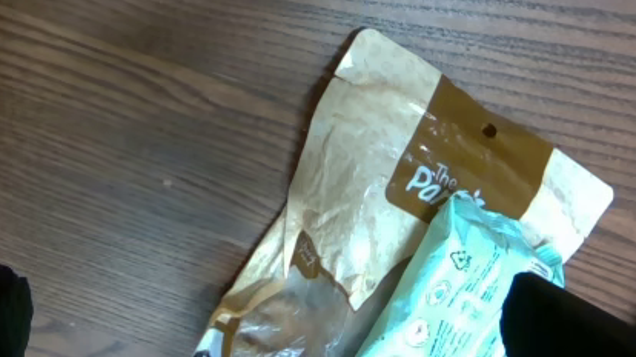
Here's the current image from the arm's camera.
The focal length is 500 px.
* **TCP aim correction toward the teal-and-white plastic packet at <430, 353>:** right by 7.5 cm, down by 11.3 cm
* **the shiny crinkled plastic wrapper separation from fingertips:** 14.2 cm
